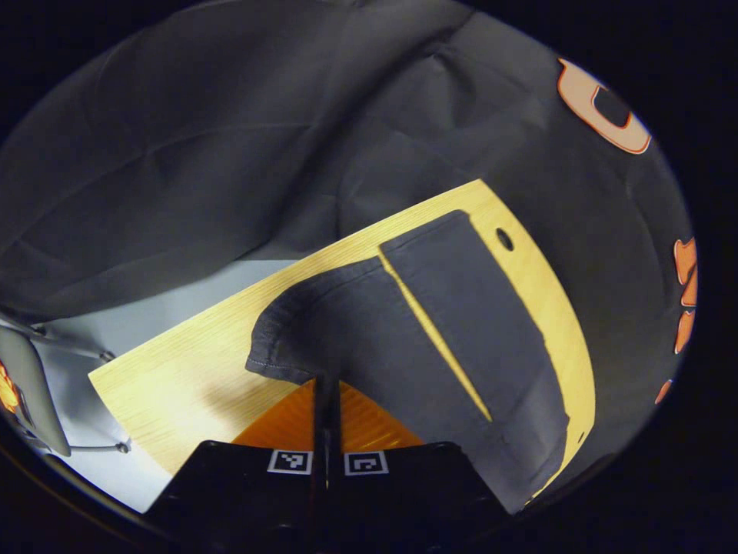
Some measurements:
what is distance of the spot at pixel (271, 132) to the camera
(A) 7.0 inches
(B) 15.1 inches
(B) 15.1 inches
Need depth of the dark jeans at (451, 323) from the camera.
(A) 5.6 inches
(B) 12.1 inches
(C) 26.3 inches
(B) 12.1 inches
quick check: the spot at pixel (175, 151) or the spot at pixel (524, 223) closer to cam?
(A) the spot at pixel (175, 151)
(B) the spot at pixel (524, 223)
(A) the spot at pixel (175, 151)
